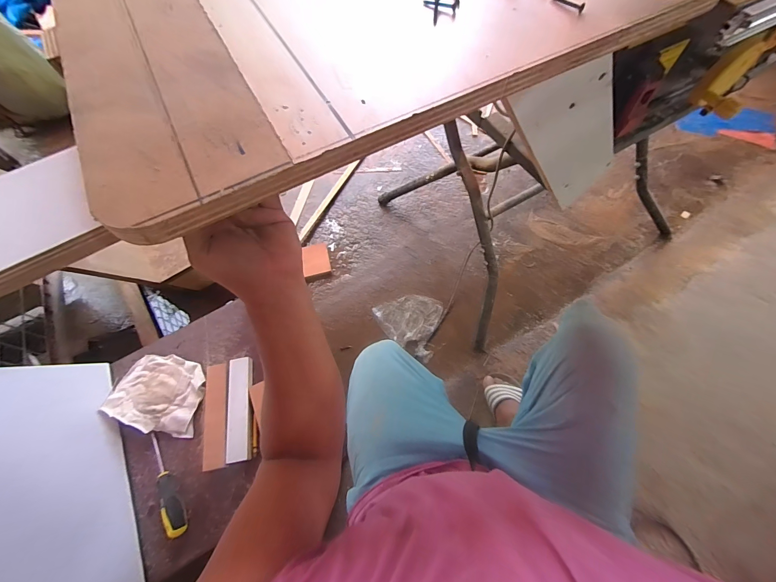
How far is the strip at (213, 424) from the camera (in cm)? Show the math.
Endpoints: (215, 365), (214, 470)
Physical size ≈ 21.0 cm
Size in pixels = √((215 - 214)² + (470 - 365)²) = 105 px
Focal length ≈ 330 px
Distance from the camera = focal length × physical size / size in pixels = 330 × 21.0 / 105 = 66.0 cm
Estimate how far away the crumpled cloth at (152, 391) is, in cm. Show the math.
Endpoints: (107, 396), (203, 396)
Physical size ≈ 20.0 cm
Size in pixels = 203 - 107 = 96 px
Distance from the camera = focal length × physical size / size in pixels = 330 × 20.0 / 96 = 68.8 cm
